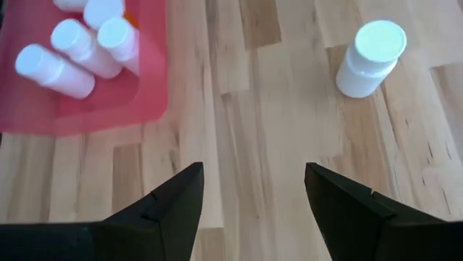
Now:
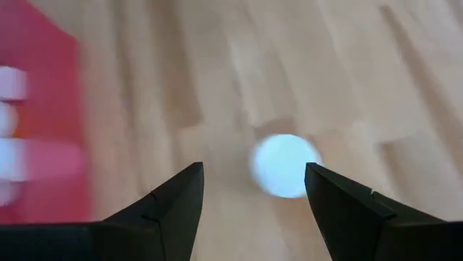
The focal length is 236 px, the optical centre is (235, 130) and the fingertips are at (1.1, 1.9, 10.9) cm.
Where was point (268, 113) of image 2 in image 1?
[339, 39]
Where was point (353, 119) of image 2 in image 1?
[412, 49]
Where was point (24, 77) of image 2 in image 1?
out of view
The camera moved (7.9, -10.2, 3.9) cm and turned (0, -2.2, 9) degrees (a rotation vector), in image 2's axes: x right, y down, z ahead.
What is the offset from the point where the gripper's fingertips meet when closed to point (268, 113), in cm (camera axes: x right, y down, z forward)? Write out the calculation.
Match in image 1: (339, 39)
Lens distortion: small
Without the rotation = (339, 39) rotated by (0, 2.2, -9) degrees = (334, 21)
Disparity in y = 21 − 113 = -92 px
Pixels from centre = 21 − 130 = -109 px
Depth = (focal length × move down − pixels from centre × move ahead) / disparity = (236 × (-10.2) − (-109) × 3.9) / (-92) = (-2407.2 − (-425.1)) / (-92) = -1982.1 / (-92) = 21.5 cm
Right of the camera = (x − centre x) × depth / focal length = (268 − 235) × 21.5 / 236 = 3.0 cm
Down from the camera = (y − centre y) × depth / focal length = (113 − 130) × 21.5 / 236 = -1.5 cm
From the fingertips = (right, down, depth) − fingertips = (3.0, -1.5, 21.5) − (1.1, 1.9, 10.9) = (1.9, -3.4, 10.6) cm
Would the fingertips close on that exact spot? no
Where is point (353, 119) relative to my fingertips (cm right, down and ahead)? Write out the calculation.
Match in image 1: (412, 49)
Lens distortion: small
Without the rotation = (412, 49) rotated by (0, 2.2, -9) degrees = (411, 18)
Disparity in y = 18 − 119 = -101 px
Pixels from centre = 18 − 130 = -112 px
Depth = (focal length × move down − pixels from centre × move ahead) / disparity = (236 × (-10.2) − (-112) × 3.9) / (-101) = (-2407.2 − (-436.8)) / (-101) = -1970.4 / (-101) = 19.5 cm
Right of the camera = (x − centre x) × depth / focal length = (353 − 235) × 19.5 / 236 = 9.8 cm
Down from the camera = (y − centre y) × depth / focal length = (119 − 130) × 19.5 / 236 = -0.9 cm
From the fingertips = (right, down, depth) − fingertips = (9.8, -0.9, 19.5) − (1.1, 1.9, 10.9) = (8.7, -2.8, 8.6) cm
Would the fingertips close on that exact spot? no
